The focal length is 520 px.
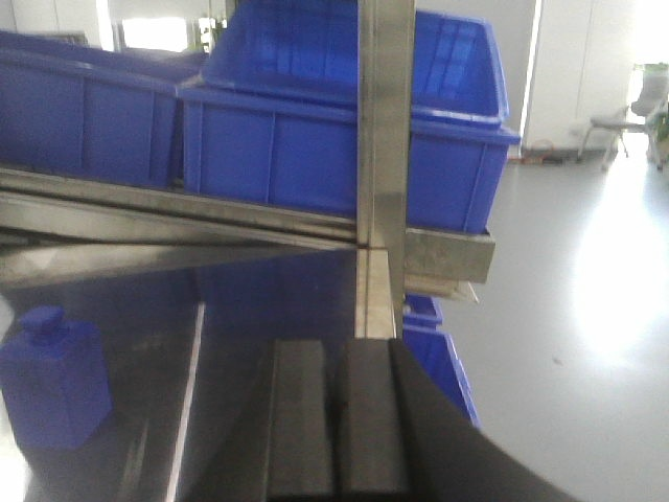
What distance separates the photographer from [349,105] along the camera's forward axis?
2.286ft

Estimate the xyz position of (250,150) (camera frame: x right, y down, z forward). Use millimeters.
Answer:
(-117, -120, 728)

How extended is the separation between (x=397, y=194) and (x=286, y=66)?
0.464m

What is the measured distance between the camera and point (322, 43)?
3.133 feet

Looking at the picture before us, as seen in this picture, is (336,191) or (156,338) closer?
(156,338)

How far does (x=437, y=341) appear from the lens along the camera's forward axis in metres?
1.217

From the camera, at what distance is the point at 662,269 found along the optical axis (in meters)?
2.441

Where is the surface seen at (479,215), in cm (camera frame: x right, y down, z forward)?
(20.5, -2.7, 72.7)

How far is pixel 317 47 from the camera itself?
0.960 metres

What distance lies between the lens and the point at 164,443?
1.124ft

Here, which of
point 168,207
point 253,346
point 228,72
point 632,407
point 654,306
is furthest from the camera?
point 654,306

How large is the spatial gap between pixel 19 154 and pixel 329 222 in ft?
1.589

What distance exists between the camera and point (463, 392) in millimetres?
1112

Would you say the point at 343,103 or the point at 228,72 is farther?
the point at 228,72

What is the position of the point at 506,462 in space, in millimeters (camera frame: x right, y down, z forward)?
(24, 32, 73)

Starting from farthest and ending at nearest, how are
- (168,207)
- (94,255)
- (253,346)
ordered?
(168,207), (94,255), (253,346)

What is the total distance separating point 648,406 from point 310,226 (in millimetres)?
1365

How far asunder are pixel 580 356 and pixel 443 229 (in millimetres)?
1346

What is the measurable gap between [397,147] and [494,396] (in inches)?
47.60

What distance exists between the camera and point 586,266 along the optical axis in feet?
8.237

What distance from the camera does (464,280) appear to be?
730 mm

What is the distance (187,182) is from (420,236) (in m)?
0.343

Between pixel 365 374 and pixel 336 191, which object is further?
pixel 336 191
